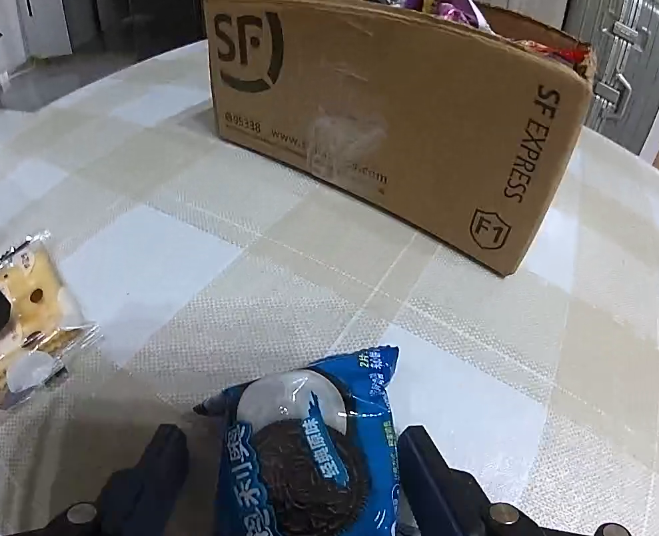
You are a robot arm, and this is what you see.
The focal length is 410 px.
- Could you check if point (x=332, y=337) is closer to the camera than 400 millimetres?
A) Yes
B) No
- A)
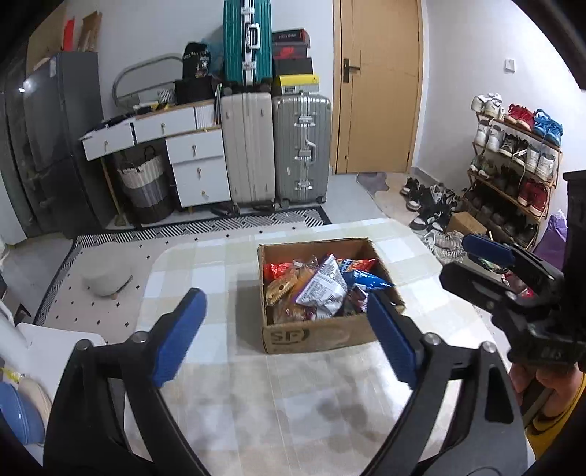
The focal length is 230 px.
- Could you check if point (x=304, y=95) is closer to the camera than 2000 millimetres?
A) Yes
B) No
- A)
